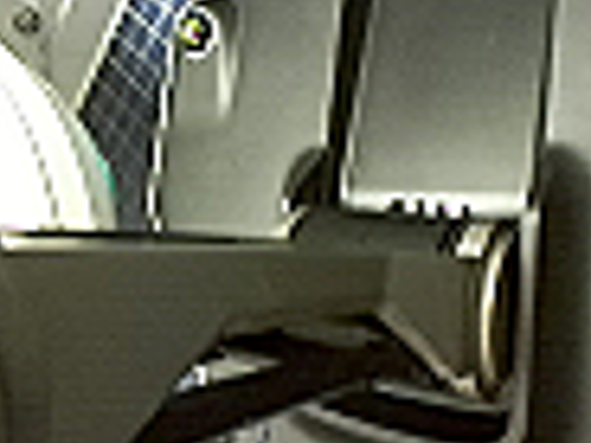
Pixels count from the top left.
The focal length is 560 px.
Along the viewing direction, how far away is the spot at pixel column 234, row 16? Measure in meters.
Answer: 0.622
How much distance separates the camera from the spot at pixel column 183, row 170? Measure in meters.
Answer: 0.654
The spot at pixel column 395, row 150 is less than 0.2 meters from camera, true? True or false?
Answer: False.
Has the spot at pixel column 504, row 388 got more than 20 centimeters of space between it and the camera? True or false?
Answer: True.
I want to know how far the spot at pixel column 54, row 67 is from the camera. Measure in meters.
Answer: 1.071
